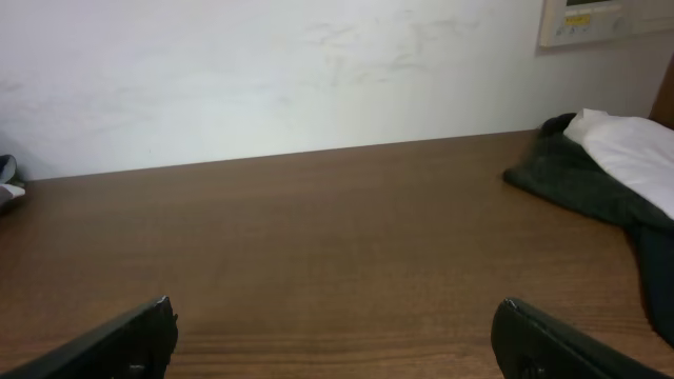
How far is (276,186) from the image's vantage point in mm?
533

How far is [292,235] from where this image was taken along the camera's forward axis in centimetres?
41.9

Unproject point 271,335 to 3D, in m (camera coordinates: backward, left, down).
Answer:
(-0.296, 0.055, 0.128)

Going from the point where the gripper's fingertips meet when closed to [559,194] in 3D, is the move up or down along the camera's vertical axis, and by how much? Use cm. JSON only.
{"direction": "up", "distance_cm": 2.8}

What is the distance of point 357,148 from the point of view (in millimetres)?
626

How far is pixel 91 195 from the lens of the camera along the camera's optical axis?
581 millimetres

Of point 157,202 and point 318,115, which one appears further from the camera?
point 318,115

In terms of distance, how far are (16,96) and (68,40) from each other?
0.487 feet

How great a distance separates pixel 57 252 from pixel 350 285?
39.3 cm

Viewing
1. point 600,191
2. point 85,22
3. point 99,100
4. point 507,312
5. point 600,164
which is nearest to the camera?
point 507,312

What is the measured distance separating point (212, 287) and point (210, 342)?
0.070 m

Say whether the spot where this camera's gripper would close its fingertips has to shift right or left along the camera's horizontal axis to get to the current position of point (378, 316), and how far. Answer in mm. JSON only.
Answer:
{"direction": "right", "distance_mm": 39}

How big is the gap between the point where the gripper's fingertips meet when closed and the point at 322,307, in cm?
23.3

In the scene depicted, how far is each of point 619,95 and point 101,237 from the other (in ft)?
2.860

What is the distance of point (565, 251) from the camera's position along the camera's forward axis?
34.4 centimetres

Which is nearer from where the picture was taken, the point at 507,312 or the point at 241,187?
the point at 507,312

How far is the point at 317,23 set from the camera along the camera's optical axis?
21.07 inches

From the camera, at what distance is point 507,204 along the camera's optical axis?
0.425 m

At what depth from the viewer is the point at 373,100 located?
0.594m

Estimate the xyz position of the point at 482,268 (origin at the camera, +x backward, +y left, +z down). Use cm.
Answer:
(-33.5, -14.6, 7.9)

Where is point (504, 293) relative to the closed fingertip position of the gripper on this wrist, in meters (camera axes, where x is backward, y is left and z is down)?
(-0.211, -0.154, 0.060)

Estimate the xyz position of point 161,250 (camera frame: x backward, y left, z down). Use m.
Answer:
(-0.422, 0.214, 0.077)

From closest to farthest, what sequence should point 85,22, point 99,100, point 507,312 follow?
point 507,312 < point 85,22 < point 99,100

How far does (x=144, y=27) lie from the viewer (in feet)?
1.739

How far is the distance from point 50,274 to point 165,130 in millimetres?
294

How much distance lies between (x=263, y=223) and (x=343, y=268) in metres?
0.142
